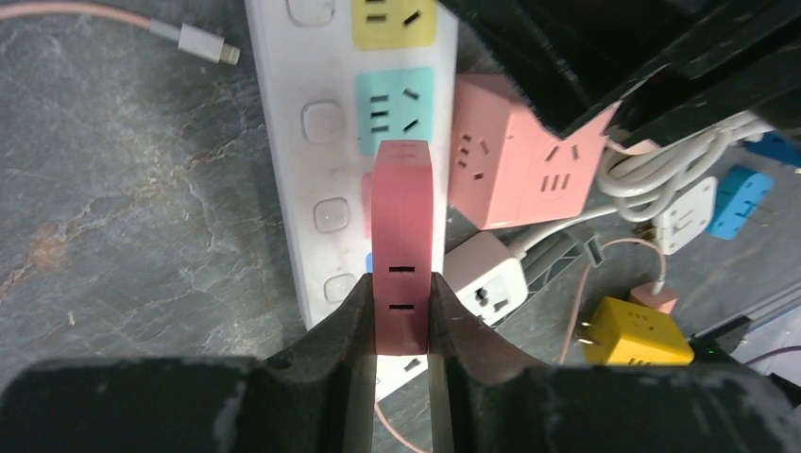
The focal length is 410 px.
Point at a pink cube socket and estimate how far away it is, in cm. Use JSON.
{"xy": [515, 160], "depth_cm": 16.9}
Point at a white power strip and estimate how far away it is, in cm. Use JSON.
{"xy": [313, 160], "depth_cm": 16.4}
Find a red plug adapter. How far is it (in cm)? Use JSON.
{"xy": [404, 237], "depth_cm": 10.8}
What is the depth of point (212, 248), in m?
0.197
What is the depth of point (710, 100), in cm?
10.1
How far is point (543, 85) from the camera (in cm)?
14.0
